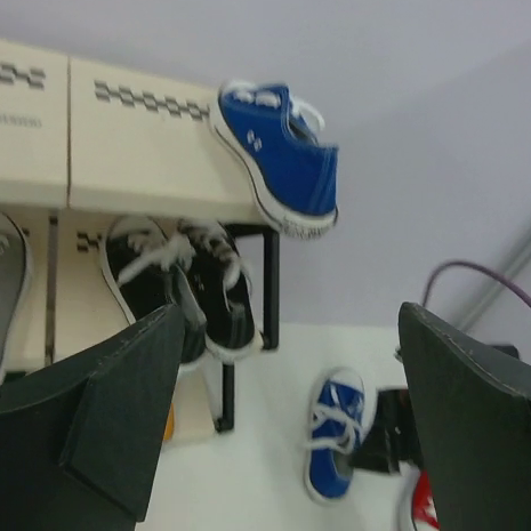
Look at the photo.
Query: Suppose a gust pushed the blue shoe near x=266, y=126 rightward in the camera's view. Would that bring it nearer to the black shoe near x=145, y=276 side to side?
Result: no
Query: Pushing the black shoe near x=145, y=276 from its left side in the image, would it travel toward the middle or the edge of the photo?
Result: the middle
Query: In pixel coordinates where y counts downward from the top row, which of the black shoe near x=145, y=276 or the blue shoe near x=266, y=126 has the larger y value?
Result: the black shoe
